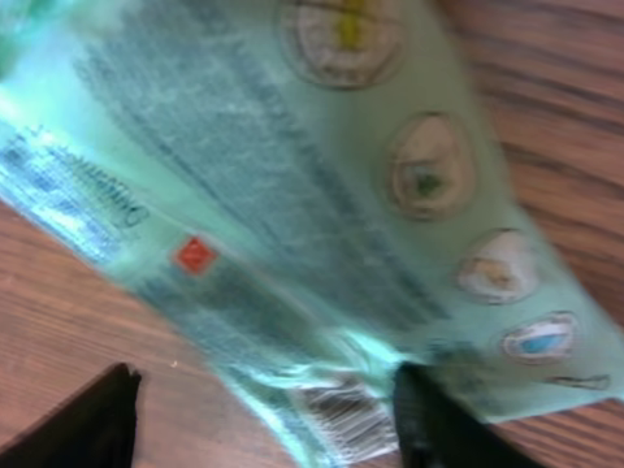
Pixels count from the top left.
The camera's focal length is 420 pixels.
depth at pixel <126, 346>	4.7 inches
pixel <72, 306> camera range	4.5 inches
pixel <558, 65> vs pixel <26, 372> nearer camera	pixel <558, 65>
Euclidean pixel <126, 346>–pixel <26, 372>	1.7 inches
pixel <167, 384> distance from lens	4.8 inches
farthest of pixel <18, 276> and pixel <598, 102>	pixel <18, 276>
